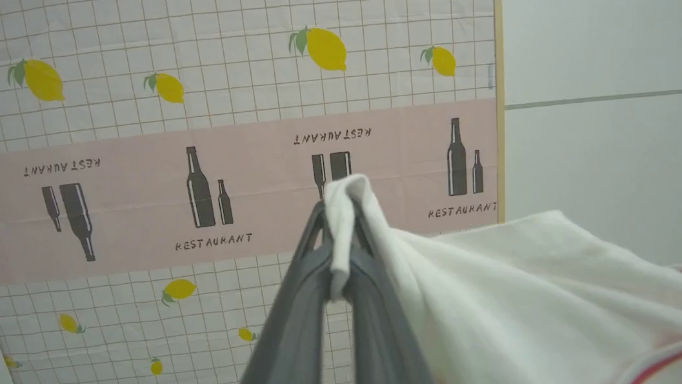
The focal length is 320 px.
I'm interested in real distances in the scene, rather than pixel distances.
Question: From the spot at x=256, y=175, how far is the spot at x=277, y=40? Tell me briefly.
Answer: The distance is about 291mm.

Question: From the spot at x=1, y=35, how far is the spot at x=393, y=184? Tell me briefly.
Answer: The distance is about 881mm.

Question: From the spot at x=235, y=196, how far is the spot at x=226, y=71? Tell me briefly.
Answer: The distance is about 269mm.

